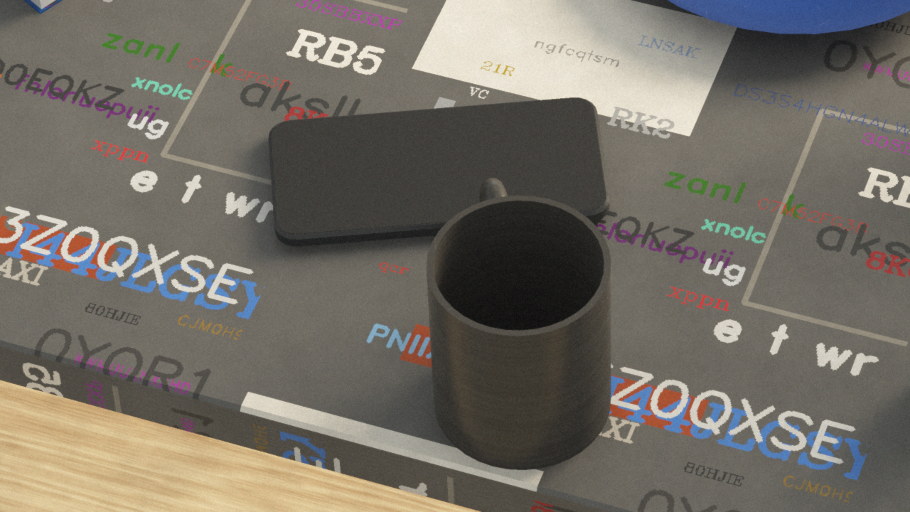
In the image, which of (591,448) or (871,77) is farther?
(871,77)

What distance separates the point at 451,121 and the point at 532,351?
218 mm

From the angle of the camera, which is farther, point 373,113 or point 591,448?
point 373,113

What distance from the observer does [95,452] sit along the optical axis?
9.019ft

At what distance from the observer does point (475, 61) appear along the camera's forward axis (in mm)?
1832

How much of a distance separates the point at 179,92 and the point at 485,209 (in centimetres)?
23.7

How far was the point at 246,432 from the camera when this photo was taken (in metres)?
1.708

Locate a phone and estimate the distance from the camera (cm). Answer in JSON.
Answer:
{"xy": [429, 167], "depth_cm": 177.6}

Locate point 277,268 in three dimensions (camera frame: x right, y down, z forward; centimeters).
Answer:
(-8.2, 0.6, 174.9)

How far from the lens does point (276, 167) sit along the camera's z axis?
1.779 metres

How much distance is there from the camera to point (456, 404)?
1.653 m

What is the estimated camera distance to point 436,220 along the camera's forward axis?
5.755 ft

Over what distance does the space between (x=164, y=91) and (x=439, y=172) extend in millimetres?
148

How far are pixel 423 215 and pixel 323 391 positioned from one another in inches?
4.23

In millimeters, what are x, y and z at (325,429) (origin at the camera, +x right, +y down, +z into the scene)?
(-58, 78, 1687)

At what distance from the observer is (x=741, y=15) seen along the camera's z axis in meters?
1.823

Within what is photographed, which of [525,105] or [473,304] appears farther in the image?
[525,105]

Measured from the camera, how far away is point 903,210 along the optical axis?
69.32 inches
